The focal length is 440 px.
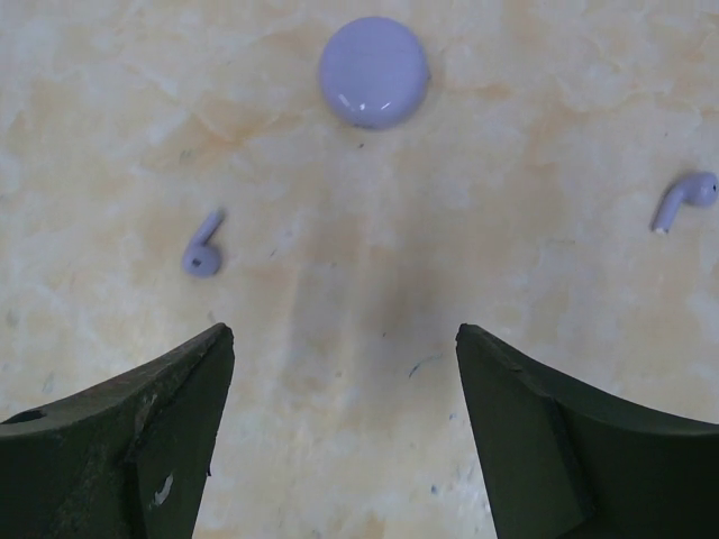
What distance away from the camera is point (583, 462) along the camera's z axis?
69 millimetres

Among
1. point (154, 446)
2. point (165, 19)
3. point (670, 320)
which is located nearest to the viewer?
point (154, 446)

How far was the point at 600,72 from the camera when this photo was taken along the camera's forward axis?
0.671 ft

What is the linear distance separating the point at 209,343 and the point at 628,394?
7.30 inches

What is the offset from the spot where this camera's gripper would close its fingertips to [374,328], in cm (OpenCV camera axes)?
(1.1, 0.6, 5.9)

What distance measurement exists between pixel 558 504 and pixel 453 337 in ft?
0.423

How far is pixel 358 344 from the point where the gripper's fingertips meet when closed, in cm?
6.1

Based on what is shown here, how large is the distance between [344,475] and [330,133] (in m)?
0.164

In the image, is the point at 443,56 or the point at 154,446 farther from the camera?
the point at 443,56

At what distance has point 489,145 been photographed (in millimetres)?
207

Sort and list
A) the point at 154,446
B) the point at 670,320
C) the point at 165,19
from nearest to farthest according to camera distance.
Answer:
the point at 154,446
the point at 670,320
the point at 165,19

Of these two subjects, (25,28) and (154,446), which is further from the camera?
(25,28)

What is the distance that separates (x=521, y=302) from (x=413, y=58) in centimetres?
12.0

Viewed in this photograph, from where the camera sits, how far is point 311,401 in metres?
0.209

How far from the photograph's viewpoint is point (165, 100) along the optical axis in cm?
21.9

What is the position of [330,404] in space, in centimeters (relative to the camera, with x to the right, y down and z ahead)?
(-1.4, 6.2, 20.9)

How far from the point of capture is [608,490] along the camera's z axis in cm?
6.3

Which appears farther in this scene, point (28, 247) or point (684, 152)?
point (28, 247)

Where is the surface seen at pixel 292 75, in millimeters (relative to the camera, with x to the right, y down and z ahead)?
(-33, -97, 215)

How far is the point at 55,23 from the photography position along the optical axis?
22.4 centimetres

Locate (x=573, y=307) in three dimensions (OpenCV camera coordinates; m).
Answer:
(0.099, 0.016, 0.202)

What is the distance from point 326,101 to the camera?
213 millimetres

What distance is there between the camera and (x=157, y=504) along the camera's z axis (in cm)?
9.1

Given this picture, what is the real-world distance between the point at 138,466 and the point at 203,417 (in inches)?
1.43

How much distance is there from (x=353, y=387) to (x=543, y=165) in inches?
5.41

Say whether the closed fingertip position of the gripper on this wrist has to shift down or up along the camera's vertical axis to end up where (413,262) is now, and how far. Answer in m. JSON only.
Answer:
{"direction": "up", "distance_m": 0.025}

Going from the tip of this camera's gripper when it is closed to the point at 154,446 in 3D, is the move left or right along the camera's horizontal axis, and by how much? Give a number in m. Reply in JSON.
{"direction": "left", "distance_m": 0.038}
